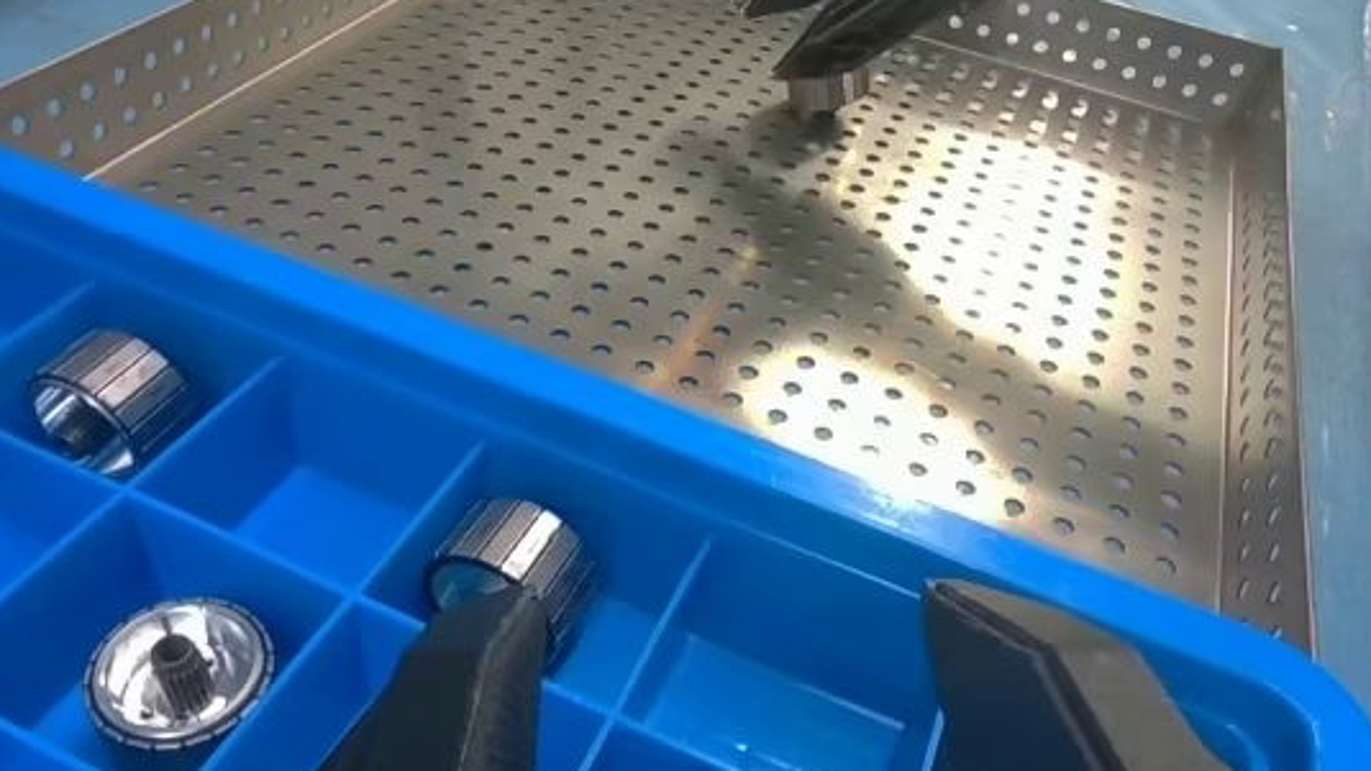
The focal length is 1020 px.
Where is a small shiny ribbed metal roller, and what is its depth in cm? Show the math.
Pixel: (506, 544)
Endpoints: (448, 538), (585, 603)
Apparent size = sqrt((585 - 448)^2 + (603 - 538)^2) = 152 px
Real size ≈ 3.4 cm
Depth = focal length * real size / apparent size = 1020 * 3.4 / 152 = 22.8 cm
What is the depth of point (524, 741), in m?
0.09
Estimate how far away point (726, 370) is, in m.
0.32
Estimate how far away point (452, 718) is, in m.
0.08
